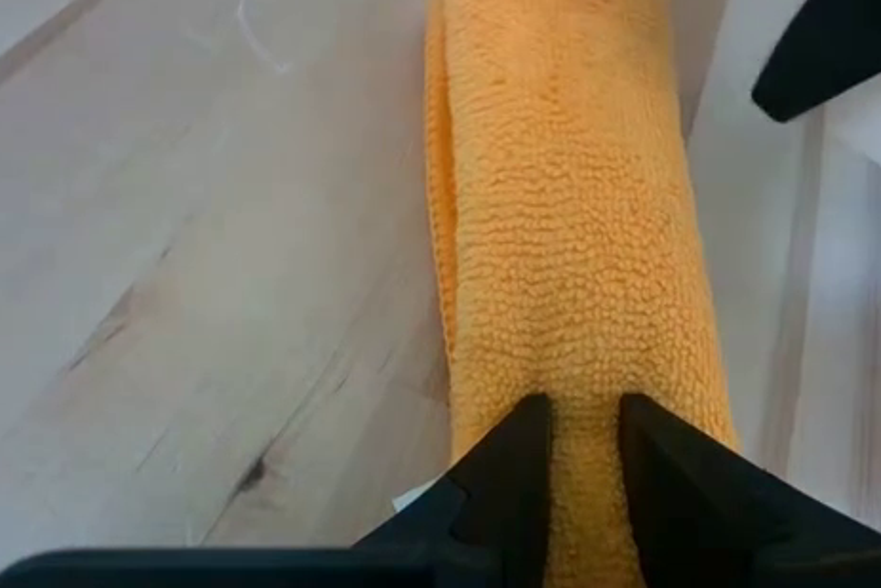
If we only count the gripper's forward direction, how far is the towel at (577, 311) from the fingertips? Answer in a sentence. The fingertips would draw level with the towel at (577, 311) after a forward move of 0.6 centimetres.
